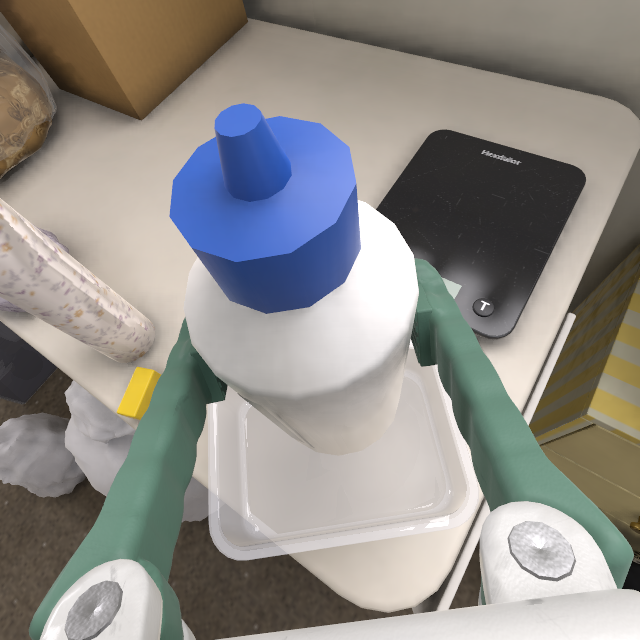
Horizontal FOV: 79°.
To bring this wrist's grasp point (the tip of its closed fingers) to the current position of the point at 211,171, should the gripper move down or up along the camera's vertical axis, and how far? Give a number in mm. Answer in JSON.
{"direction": "up", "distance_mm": 32}

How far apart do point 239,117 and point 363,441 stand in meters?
0.17

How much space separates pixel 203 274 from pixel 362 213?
53 mm

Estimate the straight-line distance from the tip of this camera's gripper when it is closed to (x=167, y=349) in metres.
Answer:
0.26

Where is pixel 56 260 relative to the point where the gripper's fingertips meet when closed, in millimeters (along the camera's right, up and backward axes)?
(-183, 39, -95)

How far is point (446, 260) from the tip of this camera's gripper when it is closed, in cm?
23.1

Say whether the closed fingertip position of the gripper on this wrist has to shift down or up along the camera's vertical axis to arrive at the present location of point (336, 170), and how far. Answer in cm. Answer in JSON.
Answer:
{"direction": "up", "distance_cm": 3.0}

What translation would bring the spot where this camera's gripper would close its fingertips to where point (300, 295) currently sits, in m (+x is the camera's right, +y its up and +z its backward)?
(-0.002, 0.003, 0.082)

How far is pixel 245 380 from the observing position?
0.11 m

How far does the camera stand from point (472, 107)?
1.558ft

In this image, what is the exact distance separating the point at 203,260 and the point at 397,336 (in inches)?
2.33

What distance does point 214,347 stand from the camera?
11.6 centimetres

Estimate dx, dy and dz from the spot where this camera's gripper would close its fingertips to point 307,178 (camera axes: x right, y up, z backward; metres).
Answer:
(0.000, 0.028, 0.091)

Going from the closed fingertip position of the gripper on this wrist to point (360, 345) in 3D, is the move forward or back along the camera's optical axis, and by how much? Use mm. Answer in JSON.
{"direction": "back", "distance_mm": 68}

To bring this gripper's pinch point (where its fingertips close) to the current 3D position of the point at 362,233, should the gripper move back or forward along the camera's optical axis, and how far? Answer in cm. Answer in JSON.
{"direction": "back", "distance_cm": 6.4}

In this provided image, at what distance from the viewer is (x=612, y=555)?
0.208 ft

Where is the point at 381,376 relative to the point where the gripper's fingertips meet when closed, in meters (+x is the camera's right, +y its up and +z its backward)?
(0.023, -0.021, 0.054)

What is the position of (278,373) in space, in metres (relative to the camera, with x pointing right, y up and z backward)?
(-0.012, -0.015, -0.109)

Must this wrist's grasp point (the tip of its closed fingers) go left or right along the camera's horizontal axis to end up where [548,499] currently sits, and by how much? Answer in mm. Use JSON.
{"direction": "right", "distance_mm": 45}

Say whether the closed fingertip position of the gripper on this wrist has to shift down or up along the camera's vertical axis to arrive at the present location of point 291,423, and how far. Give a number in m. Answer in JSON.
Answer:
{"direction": "down", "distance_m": 0.044}
